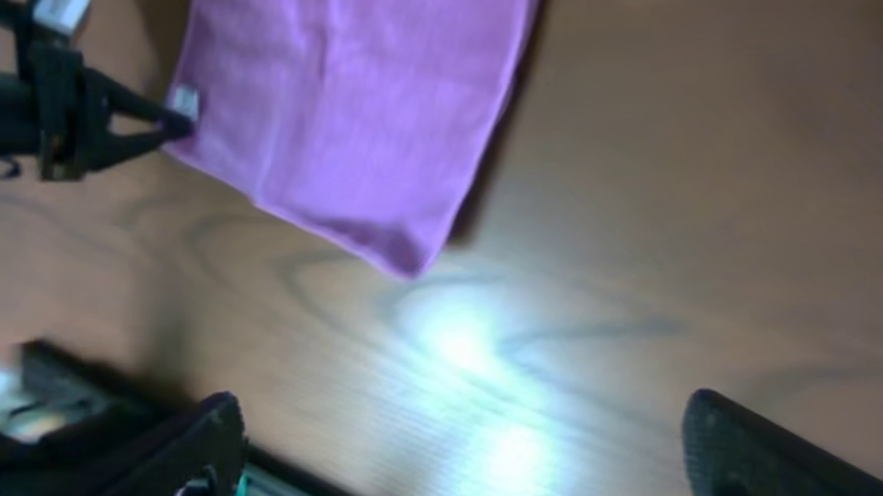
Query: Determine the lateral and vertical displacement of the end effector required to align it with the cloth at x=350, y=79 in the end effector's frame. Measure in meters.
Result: Left 0.078 m / up 0.042 m.
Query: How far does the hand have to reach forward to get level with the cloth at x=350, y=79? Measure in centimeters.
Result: 29.2 cm.
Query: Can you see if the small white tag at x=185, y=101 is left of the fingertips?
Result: Yes.
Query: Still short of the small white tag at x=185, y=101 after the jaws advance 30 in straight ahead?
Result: No.
